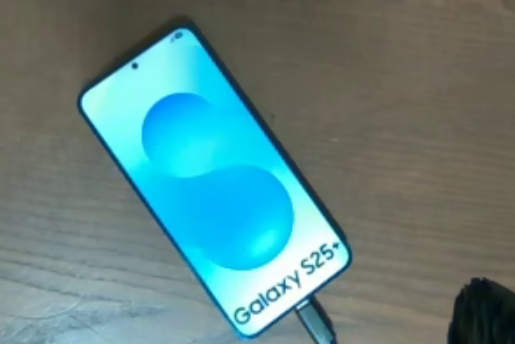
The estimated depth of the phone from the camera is 29.9cm.
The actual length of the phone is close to 15.8cm.
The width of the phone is 7.5cm.
